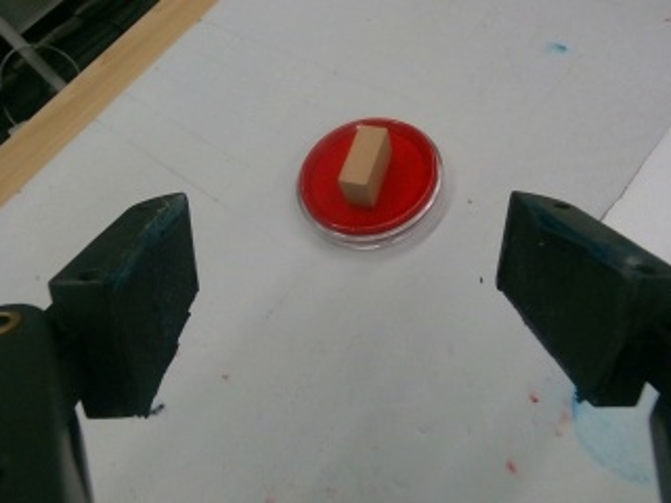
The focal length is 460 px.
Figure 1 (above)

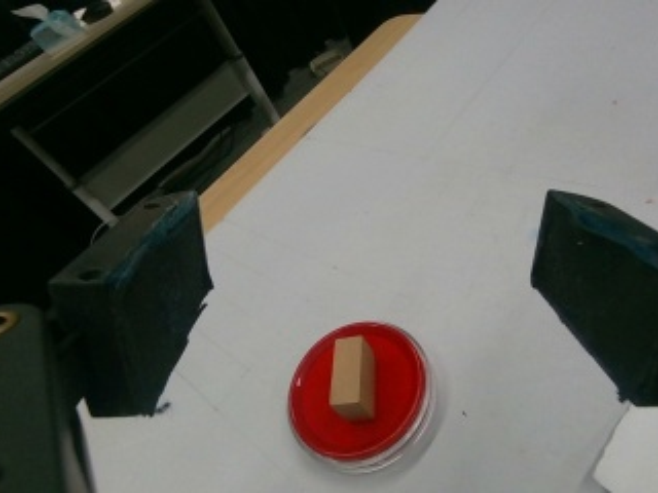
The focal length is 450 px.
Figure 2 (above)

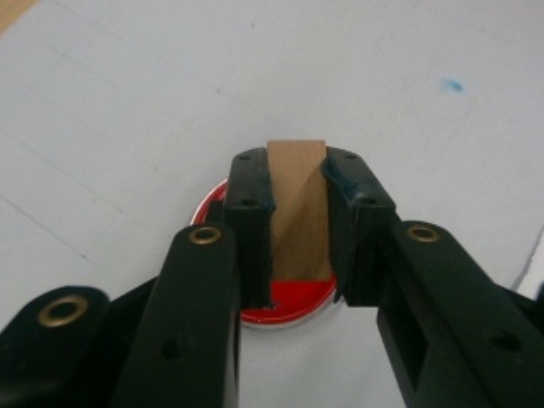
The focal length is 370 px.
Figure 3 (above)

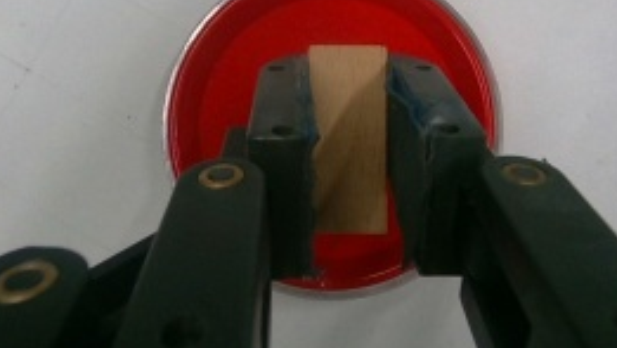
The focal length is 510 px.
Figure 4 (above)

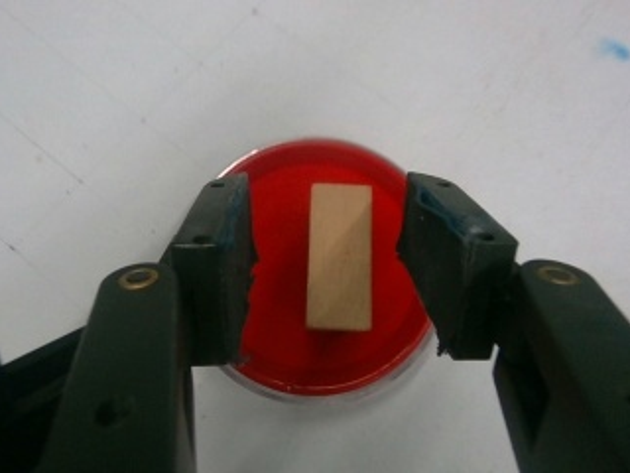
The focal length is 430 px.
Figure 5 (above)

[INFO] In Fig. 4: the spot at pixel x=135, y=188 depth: 13.8 cm
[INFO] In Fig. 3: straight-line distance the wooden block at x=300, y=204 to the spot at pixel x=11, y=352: 7.0 cm
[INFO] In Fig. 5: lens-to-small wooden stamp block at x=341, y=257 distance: 10.3 cm
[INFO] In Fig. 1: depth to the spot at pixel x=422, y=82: 28.9 cm
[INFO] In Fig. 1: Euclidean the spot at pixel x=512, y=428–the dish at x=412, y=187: 12.3 cm
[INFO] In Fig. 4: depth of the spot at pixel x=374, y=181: 10.0 cm
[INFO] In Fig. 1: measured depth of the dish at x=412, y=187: 24.0 cm
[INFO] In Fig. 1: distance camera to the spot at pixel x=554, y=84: 26.4 cm
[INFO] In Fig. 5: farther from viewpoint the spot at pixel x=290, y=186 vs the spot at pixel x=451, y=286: The spot at pixel x=290, y=186
